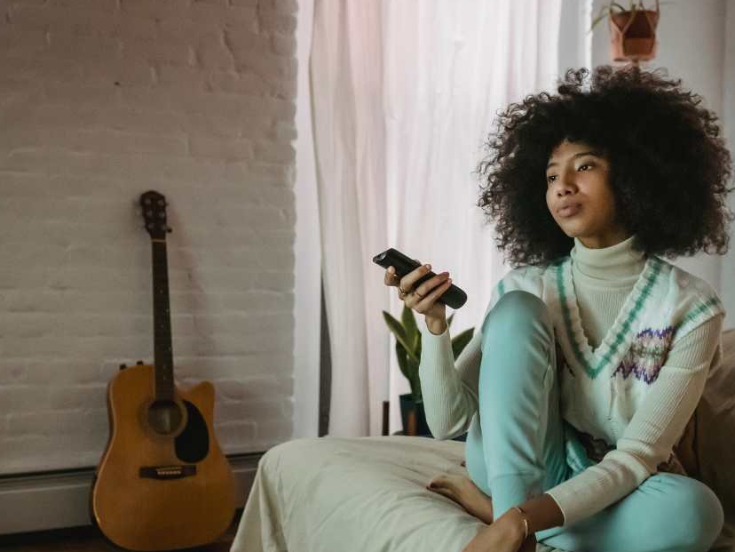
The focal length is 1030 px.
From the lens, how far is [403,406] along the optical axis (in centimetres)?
329

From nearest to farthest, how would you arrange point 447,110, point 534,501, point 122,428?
1. point 534,501
2. point 122,428
3. point 447,110

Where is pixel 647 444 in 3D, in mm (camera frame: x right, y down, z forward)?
(446, 269, 1647)

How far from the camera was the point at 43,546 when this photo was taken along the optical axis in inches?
124

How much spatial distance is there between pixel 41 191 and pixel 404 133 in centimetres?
127

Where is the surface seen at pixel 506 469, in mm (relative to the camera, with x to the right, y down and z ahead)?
(220, 306, 1631)

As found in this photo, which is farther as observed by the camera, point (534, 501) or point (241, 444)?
point (241, 444)

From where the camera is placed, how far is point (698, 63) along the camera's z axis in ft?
13.6

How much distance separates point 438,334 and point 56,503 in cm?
192

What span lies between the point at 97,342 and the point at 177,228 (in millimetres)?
455

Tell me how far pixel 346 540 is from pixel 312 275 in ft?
6.09

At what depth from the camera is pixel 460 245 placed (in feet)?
12.3

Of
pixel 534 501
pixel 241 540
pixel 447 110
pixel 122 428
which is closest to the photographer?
pixel 534 501

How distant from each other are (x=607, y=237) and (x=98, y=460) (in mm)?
2051

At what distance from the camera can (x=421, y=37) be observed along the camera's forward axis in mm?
3674

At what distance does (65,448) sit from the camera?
3.26 meters

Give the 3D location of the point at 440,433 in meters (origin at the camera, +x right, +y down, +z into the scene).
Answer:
(0.13, 0.29, 1.88)

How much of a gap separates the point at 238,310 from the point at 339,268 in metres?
0.38

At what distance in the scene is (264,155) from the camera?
3.52m

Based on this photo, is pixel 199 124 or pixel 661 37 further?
pixel 661 37

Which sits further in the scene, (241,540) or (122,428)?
(122,428)

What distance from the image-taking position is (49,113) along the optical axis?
126 inches

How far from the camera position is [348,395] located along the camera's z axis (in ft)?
11.5
